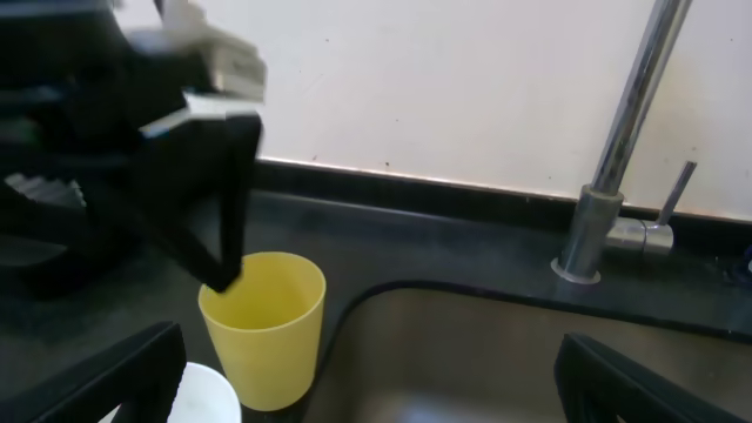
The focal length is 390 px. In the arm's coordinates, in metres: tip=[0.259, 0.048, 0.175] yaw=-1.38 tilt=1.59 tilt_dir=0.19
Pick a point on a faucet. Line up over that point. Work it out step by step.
Faucet: at (611, 176)
Where the gripper would land: below the picture
Gap right in the picture ≈ 0.208 m
Gap up in the picture ≈ 0.246 m
Picture right, in the arm's axes = (cos(yaw), sin(yaw)) = (cos(-1.38), sin(-1.38)) = (0.190, -0.982)
Picture up, in the arm's axes = (-sin(yaw), cos(yaw)) = (0.982, 0.190)
Move = gap right * picture right + gap up * picture up = 0.208 * (0.190, -0.982) + 0.246 * (0.982, 0.190) = (0.281, -0.158) m
New position = tip + move = (0.259, 0.048) + (0.281, -0.158) = (0.540, -0.110) m
Distance to move = sqrt(0.281^2 + (-0.158)^2) = 0.322 m
Lined up before the move (within 0.02 m)? 0.322 >= 0.02, so no
